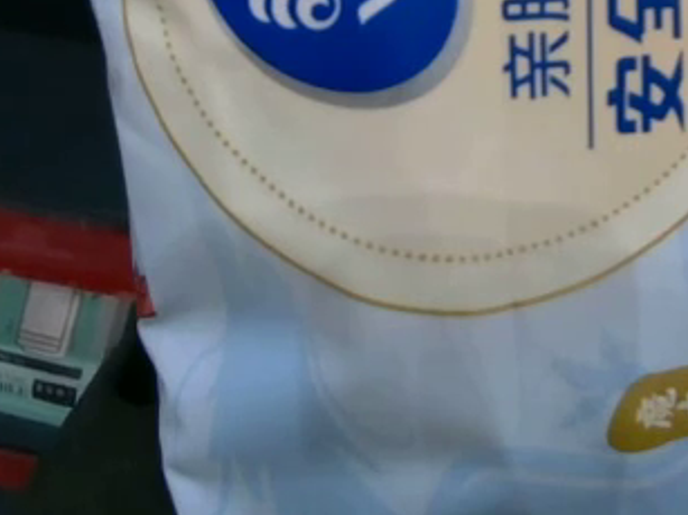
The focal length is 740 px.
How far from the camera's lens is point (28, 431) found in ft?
2.474

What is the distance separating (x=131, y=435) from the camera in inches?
3.47

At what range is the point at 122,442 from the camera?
8.7 cm

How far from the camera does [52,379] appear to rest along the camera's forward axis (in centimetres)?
74.5

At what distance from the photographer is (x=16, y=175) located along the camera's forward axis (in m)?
0.420

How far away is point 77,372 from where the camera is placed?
29.16 inches
